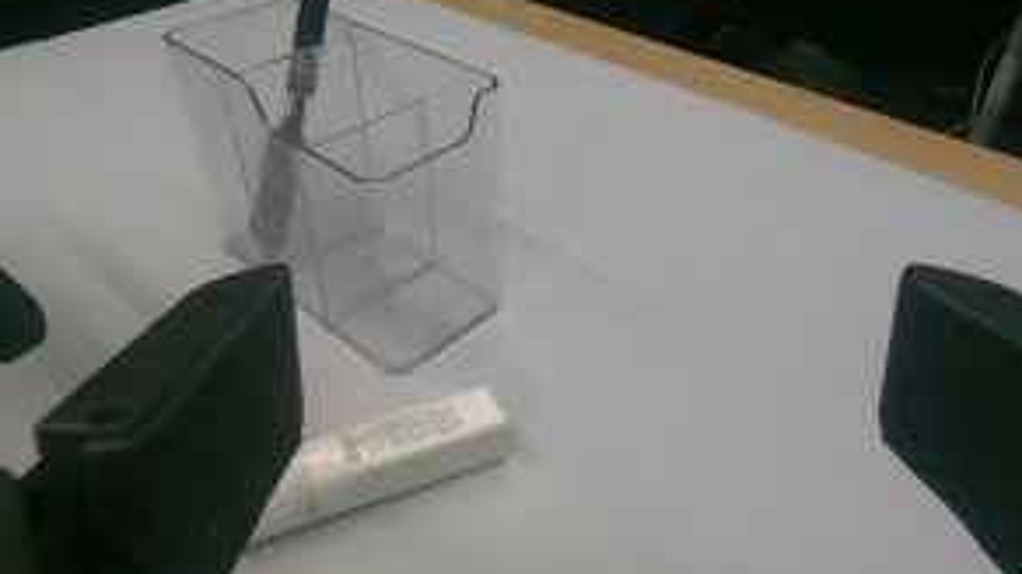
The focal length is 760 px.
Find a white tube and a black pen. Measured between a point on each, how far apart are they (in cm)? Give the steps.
White tube: pixel (365, 463), depth ≈ 23.1 cm
Black pen: pixel (278, 166), depth ≈ 27.0 cm
Gap across the image ≈ 10.3 cm
Depth gap = 27.0 − 23.1 = 3.9 cm
Total distance = √(gap across the image² + depth gap²) = √(10.3² + 3.9²) = 11.0 cm
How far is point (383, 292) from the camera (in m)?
0.263
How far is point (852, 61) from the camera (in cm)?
186.8
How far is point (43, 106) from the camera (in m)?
0.466
